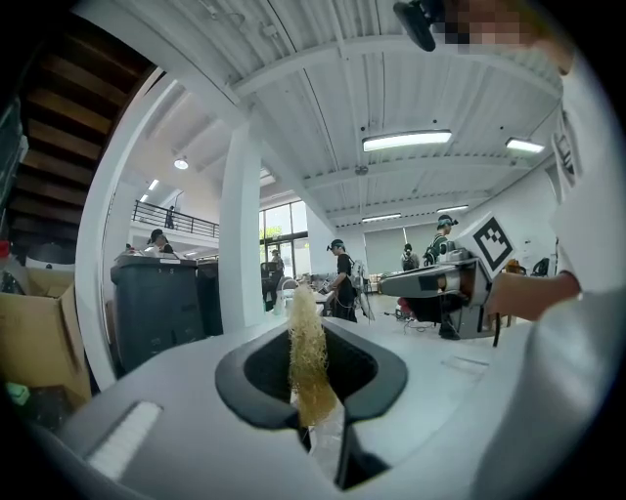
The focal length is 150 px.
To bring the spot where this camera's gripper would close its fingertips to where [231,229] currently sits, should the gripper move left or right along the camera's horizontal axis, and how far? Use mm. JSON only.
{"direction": "left", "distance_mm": 560}

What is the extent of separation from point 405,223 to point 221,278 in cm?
580.7

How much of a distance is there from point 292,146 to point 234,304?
2.127m

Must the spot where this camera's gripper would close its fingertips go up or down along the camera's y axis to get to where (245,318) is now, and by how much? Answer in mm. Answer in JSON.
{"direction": "down", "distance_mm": 406}

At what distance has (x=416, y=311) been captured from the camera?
0.187 metres

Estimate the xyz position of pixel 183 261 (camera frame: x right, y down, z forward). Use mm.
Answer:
(-773, 82, 743)

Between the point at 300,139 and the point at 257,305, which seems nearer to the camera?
the point at 257,305

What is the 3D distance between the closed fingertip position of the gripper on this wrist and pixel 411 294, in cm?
13.6

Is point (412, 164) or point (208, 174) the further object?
point (208, 174)

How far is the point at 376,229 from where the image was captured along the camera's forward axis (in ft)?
16.909

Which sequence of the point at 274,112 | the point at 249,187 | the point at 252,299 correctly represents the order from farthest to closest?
1. the point at 274,112
2. the point at 249,187
3. the point at 252,299

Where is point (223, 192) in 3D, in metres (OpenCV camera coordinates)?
(-0.699, -0.450, 1.063)

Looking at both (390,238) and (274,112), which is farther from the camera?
(390,238)

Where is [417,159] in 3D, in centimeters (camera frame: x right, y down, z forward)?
(197.4, -162.6, 211.6)

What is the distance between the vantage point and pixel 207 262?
1196 millimetres

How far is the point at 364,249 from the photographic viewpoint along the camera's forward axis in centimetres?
523.4

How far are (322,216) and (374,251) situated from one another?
2515 mm

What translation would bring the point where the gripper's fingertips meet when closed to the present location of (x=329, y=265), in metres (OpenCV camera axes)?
(0.679, 0.551, 5.007)

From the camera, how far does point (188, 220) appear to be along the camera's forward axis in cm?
493.2

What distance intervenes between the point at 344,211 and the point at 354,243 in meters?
1.468

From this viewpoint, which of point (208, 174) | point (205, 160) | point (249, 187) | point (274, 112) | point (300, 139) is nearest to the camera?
point (249, 187)

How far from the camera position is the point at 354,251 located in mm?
5314

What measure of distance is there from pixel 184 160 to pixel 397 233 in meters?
7.769

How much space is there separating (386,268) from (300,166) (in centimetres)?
452.2

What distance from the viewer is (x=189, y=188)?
4537mm

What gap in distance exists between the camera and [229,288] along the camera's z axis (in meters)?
0.919

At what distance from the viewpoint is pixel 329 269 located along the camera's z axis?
510.1cm
